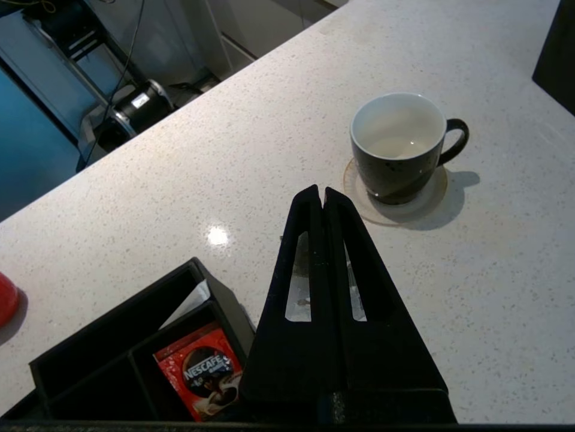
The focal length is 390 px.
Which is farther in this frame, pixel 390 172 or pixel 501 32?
pixel 501 32

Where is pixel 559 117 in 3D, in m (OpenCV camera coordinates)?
(0.324, -0.117, 0.461)

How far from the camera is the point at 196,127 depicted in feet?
1.89

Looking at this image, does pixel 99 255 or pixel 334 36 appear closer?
pixel 99 255

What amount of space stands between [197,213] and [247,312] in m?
0.15

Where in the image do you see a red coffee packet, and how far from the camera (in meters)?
[201,369], 0.327 meters

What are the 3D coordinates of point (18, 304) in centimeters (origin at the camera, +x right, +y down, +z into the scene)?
(-32.3, 10.6, 46.5)

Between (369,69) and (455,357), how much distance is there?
409 mm

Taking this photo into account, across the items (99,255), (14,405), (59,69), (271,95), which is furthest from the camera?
(59,69)

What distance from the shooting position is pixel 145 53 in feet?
5.03

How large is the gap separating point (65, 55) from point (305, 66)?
94.3 centimetres

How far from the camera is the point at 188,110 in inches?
23.57

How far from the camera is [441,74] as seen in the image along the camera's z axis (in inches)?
21.12

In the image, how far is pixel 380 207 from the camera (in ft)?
1.46

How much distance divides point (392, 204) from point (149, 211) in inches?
11.98

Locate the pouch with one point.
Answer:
(298, 294)

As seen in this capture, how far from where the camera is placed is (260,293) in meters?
0.42

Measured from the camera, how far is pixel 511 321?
0.35 m

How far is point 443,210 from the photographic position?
1.403ft
